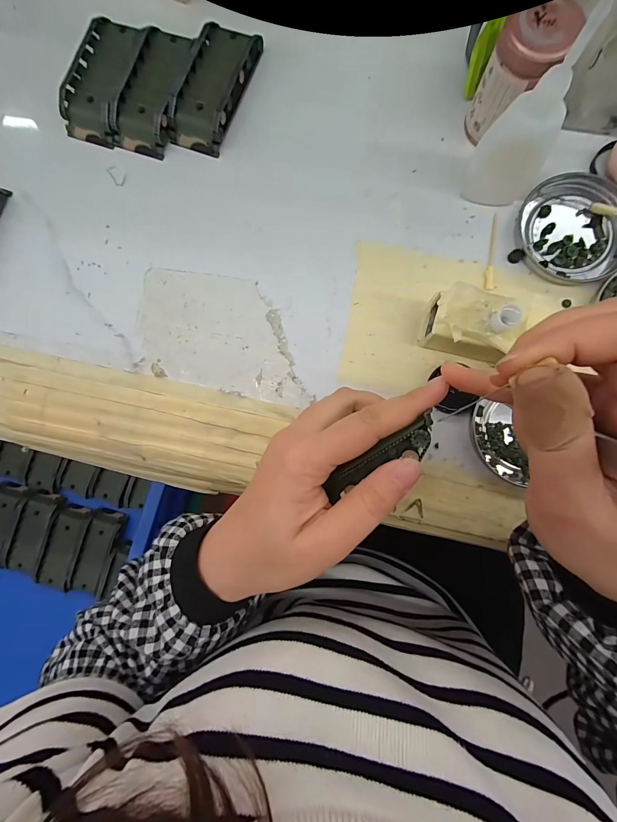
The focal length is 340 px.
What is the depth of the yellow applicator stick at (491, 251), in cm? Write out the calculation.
Edge pixels: (494, 213), (489, 291)
Physical size: about 5.7 cm
Apparent size = sqrt((494 - 489)^2 + (291 - 213)^2) = 78 px
Distance = focal length * physical size / apparent size = 340 * 5.7 / 78 = 24.8 cm
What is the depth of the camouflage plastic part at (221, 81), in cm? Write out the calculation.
Edge pixels: (235, 31), (193, 151)
Physical size: about 9.9 cm
Apparent size = sqrt((235 - 193)^2 + (151 - 31)^2) = 127 px
Distance = focal length * physical size / apparent size = 340 * 9.9 / 127 = 26.5 cm
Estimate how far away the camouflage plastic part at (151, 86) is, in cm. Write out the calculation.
Edge pixels: (168, 33), (135, 152)
Physical size: about 9.8 cm
Apparent size = sqrt((168 - 135)^2 + (152 - 33)^2) = 123 px
Distance = focal length * physical size / apparent size = 340 * 9.8 / 123 = 27.1 cm
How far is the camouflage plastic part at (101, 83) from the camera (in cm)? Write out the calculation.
Edge pixels: (112, 22), (79, 139)
Physical size: about 9.8 cm
Apparent size = sqrt((112 - 79)^2 + (139 - 22)^2) = 122 px
Distance = focal length * physical size / apparent size = 340 * 9.8 / 122 = 27.3 cm
